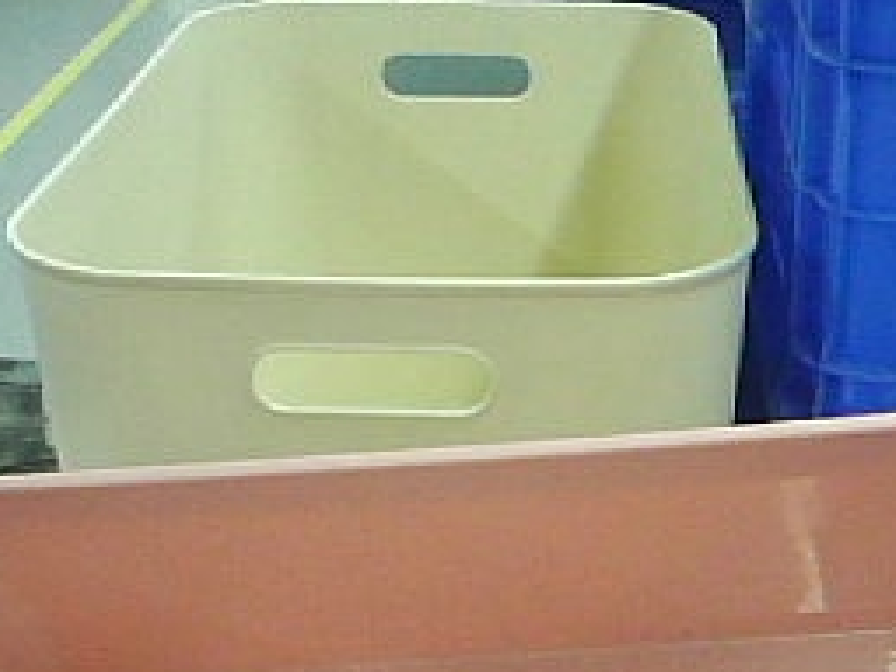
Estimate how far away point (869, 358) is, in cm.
57.0
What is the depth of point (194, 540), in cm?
41.9
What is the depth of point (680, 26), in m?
0.836
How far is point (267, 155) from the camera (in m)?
0.881
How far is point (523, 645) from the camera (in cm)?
47.4
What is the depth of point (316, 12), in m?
0.861
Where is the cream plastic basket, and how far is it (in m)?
(239, 229), 0.879 m
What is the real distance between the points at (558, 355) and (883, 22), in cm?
14.3
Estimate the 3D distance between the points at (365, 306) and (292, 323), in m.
0.025
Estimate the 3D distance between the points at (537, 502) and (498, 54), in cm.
49.6
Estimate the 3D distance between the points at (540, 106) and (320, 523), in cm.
49.9
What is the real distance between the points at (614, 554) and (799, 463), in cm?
5.7
